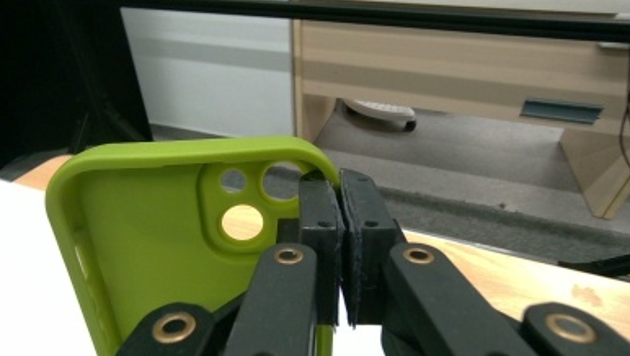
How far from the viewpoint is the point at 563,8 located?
97.2 centimetres

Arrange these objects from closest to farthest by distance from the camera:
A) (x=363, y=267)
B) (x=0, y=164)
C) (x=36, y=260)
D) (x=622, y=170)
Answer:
1. (x=363, y=267)
2. (x=36, y=260)
3. (x=0, y=164)
4. (x=622, y=170)

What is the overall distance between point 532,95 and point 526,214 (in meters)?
0.455

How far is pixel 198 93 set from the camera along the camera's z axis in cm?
155.9

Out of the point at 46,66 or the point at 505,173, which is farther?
the point at 505,173

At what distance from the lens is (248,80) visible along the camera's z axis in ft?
4.724

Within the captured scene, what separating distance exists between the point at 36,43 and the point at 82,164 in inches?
56.69

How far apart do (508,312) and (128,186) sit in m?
0.331

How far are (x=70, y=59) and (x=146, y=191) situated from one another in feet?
4.762

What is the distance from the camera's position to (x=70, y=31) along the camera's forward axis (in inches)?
45.63

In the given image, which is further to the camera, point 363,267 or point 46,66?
point 46,66

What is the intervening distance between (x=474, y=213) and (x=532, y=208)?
0.236 metres

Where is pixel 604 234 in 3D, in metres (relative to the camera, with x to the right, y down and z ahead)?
(1.014, 0.197, 1.270)

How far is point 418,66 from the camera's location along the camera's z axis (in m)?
1.229

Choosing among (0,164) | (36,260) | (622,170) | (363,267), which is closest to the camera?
(363,267)

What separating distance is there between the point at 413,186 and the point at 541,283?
1163mm

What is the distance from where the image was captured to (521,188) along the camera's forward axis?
4.844ft

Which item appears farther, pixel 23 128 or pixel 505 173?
pixel 505 173

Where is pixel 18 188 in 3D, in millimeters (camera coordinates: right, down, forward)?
(-373, 13, 430)

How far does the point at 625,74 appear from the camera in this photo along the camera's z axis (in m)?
1.055

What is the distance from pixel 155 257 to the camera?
10.1cm

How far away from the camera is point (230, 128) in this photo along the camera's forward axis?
1618mm

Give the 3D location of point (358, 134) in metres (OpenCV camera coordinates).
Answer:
(0.221, -0.222, 1.833)
